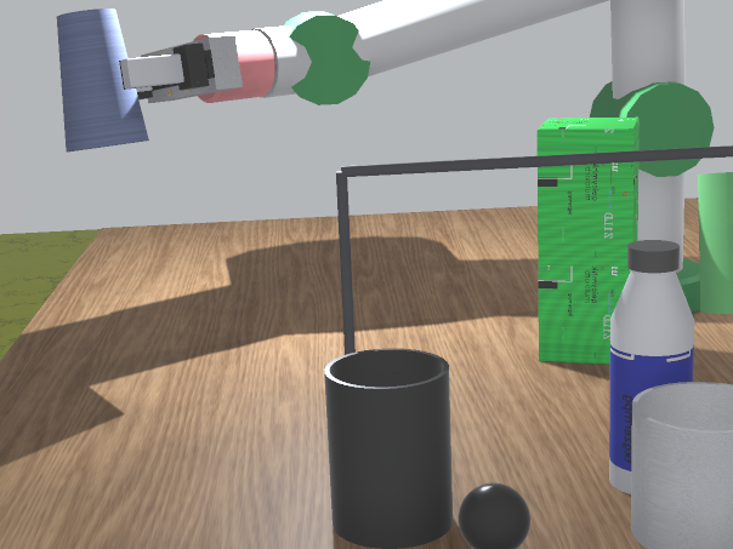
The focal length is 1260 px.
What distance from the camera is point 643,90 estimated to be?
3.538 feet

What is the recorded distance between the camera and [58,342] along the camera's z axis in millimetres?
1126

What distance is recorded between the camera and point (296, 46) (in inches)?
44.22

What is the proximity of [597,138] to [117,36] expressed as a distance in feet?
1.293

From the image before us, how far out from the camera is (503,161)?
85.8 centimetres

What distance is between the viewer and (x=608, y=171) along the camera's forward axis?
96.7 cm

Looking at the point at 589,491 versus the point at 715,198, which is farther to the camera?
the point at 715,198

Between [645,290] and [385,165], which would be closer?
[645,290]

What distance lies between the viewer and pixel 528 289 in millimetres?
1235

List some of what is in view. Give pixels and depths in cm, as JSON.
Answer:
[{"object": "cup", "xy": [96, 83], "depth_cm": 100.7}, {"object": "mug", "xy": [390, 447], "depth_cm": 69.7}, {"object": "box", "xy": [584, 235], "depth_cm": 98.4}]

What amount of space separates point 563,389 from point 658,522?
10.58 inches

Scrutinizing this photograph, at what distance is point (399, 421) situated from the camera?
694 millimetres

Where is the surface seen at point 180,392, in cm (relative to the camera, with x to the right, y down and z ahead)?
(-14.6, 9.2, 98.4)

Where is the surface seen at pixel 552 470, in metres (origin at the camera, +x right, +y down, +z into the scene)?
(0.119, 0.126, 0.810)

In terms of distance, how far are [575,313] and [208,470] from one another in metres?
0.335

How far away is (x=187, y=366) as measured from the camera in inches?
41.11

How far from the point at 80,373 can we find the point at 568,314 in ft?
1.318

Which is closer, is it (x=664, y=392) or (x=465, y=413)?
(x=664, y=392)
